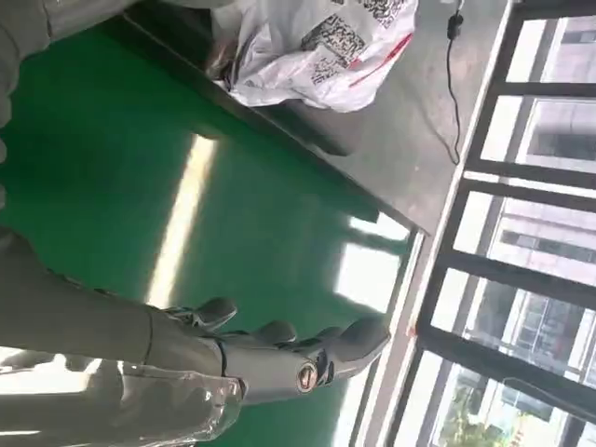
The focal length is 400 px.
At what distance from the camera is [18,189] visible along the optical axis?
22.7 centimetres

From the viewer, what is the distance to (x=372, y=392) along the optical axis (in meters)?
0.799

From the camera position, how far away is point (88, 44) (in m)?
0.240

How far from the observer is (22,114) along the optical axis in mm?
221

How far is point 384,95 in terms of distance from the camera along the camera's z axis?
17.58 inches
